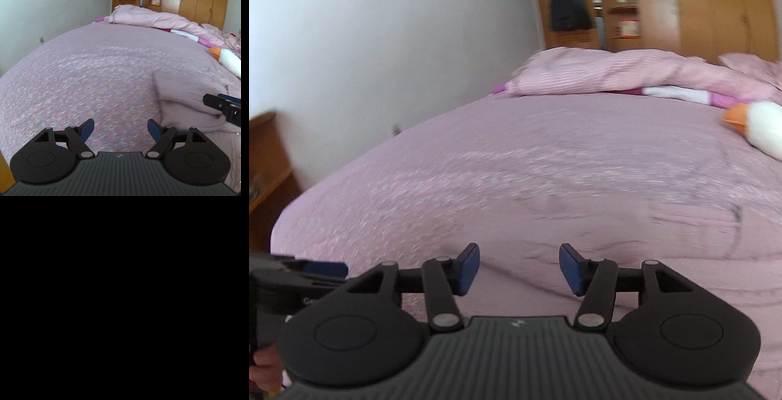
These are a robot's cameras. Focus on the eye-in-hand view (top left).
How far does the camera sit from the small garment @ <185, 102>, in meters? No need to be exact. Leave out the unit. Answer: 0.23
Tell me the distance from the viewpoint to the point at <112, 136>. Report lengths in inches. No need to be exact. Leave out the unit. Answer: 7
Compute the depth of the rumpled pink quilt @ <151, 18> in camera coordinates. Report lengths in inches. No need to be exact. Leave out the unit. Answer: 31
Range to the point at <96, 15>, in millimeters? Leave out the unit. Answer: 2187
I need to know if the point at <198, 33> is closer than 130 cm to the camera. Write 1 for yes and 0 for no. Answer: 1
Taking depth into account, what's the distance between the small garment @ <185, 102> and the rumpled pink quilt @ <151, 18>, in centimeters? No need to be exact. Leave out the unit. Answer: 90
